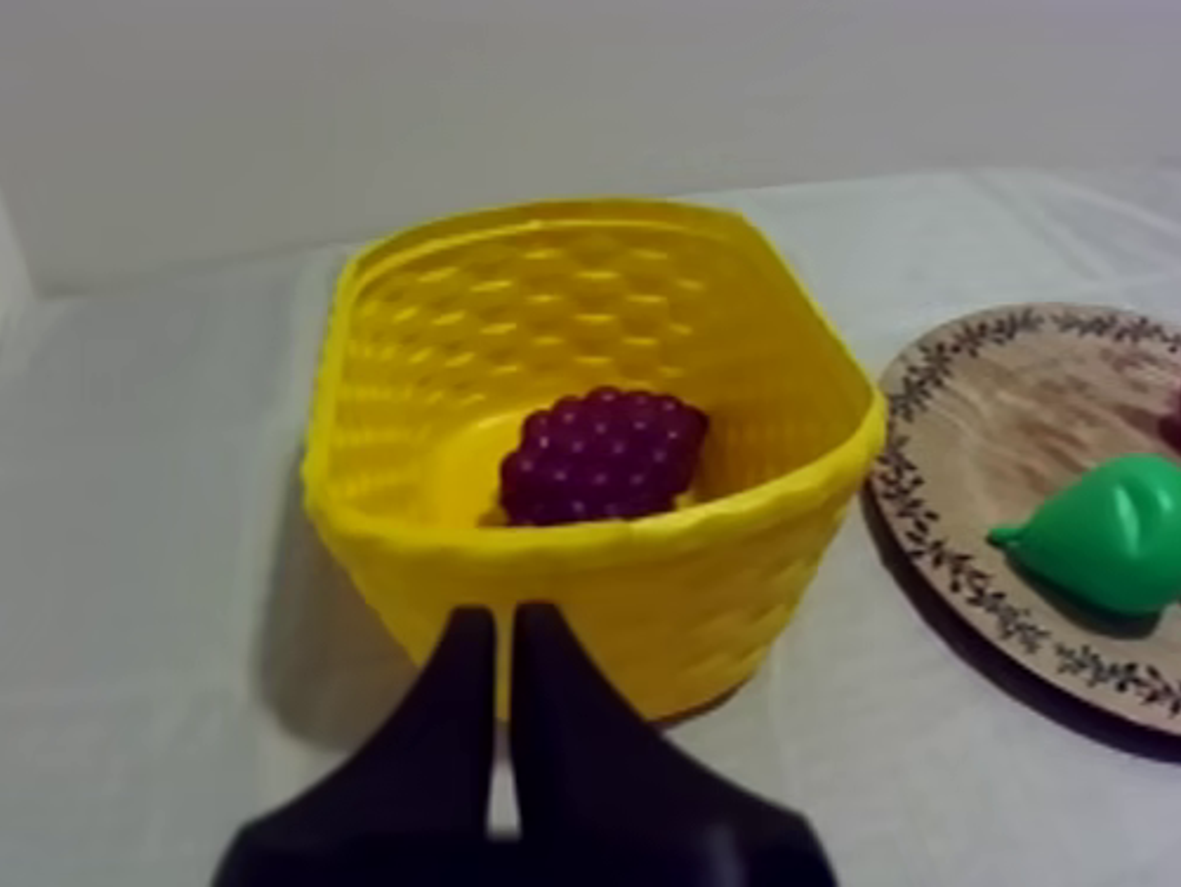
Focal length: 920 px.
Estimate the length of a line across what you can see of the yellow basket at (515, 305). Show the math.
True span ≈ 17.6 cm
Opposite edges: (308, 448), (866, 466)
Span in pixels = √((866 − 308)² + (466 − 448)²) = 558 px
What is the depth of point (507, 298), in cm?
45.0
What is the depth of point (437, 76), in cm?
62.5
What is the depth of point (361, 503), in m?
0.349
